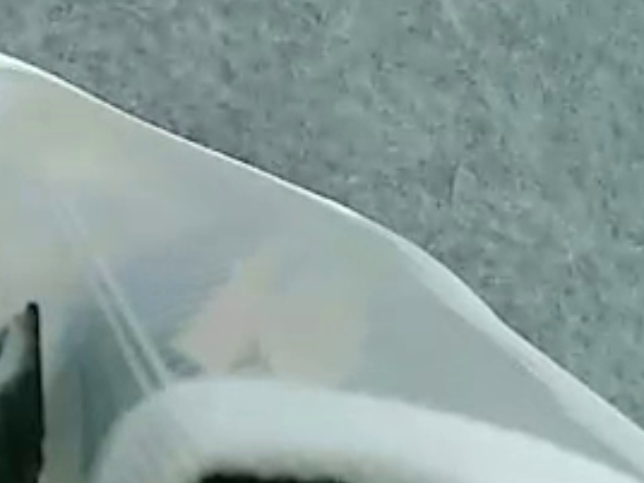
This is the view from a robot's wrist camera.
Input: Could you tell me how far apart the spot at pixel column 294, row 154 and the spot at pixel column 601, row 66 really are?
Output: 5in
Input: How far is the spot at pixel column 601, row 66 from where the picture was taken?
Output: 16in
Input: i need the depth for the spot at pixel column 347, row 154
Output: 13in
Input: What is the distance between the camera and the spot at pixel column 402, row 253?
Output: 13in
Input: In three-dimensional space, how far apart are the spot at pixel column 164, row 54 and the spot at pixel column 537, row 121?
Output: 5in
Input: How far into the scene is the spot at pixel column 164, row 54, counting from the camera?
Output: 12in
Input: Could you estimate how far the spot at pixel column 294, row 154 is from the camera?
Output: 13in
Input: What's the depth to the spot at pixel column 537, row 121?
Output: 15in
